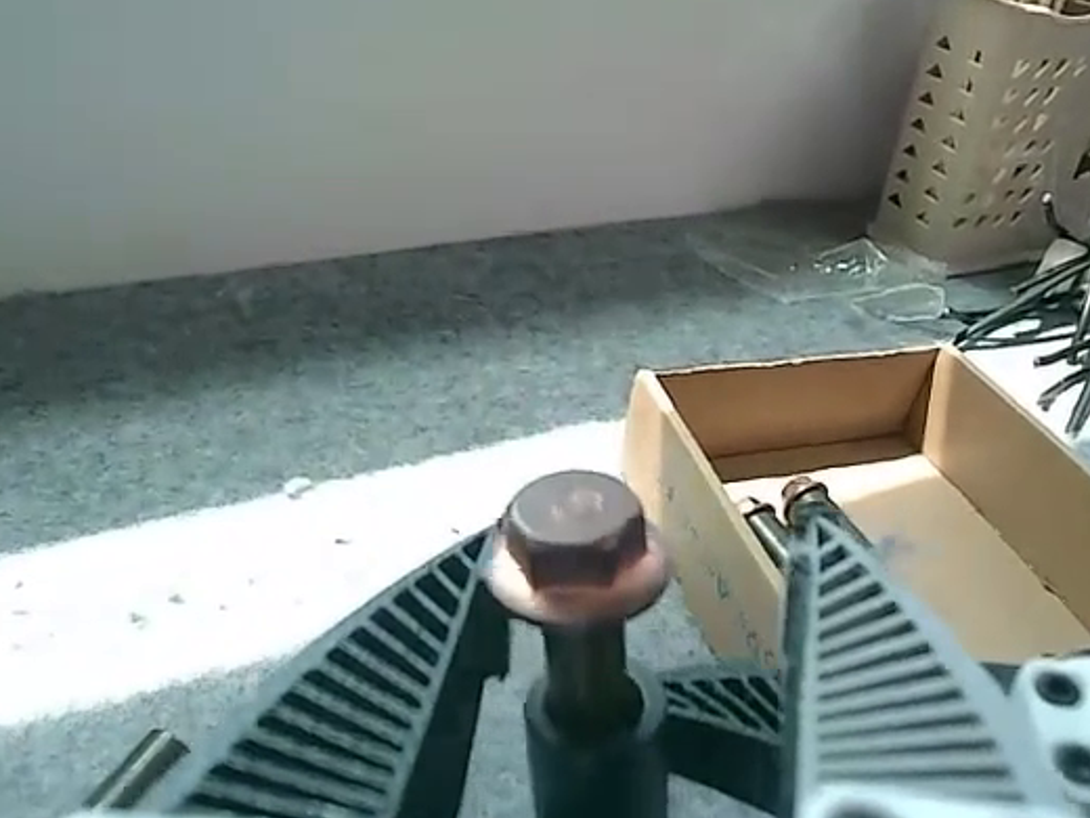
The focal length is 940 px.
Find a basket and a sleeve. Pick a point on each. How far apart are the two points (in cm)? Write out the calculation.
Basket: at (1032, 97), depth ~ 53.1 cm
Sleeve: at (592, 789), depth ~ 11.8 cm
Difference in the image plane ~ 33.9 cm
Depth difference = 53.1 - 11.8 = 41.3 cm
Total distance = sqrt(difference in the image plane**2 + depth difference**2) = sqrt(33.9**2 + 41.3**2) = 53.4 cm
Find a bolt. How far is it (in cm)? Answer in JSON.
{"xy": [579, 537], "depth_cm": 10.5}
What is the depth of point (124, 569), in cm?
32.5
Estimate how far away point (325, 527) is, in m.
0.351
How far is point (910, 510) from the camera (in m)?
0.398
